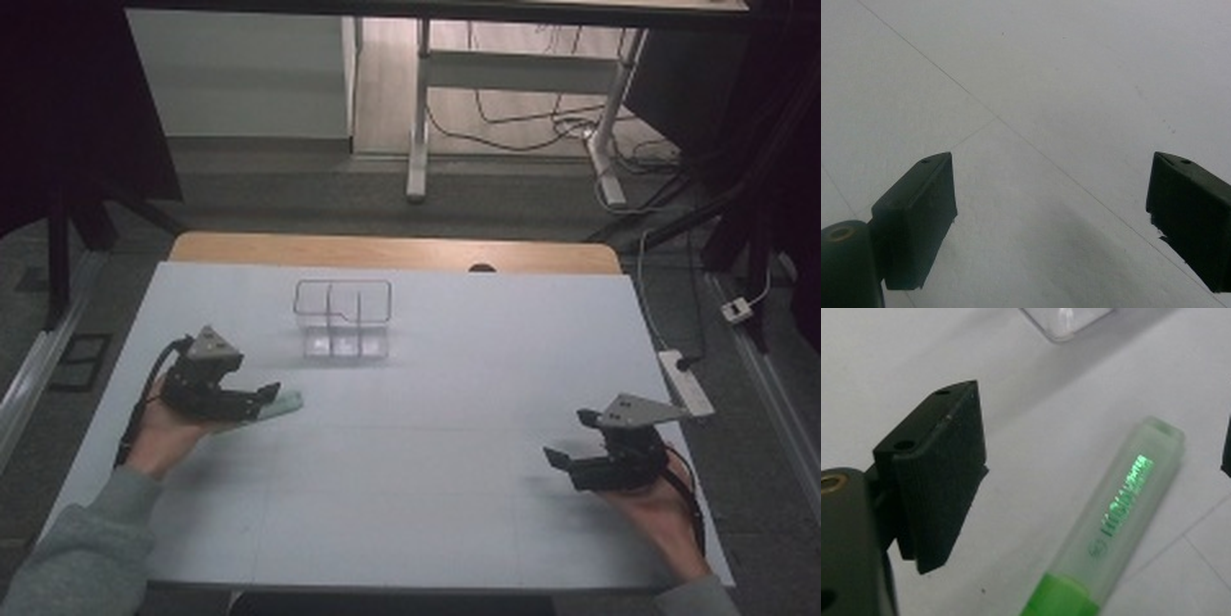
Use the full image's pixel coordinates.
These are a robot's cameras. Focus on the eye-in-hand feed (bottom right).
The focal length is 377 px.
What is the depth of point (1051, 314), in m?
0.213
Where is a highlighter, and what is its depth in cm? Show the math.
Position in the image: (1112, 523)
Edge pixels: (1072, 530), (1128, 564)
Apparent size = sqrt((1128 - 1072)^2 + (564 - 530)^2) = 66 px
Physical size: about 2.6 cm
Distance = focal length * physical size / apparent size = 377 * 2.6 / 66 = 14.9 cm
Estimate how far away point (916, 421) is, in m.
0.085
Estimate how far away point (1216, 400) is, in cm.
18.7
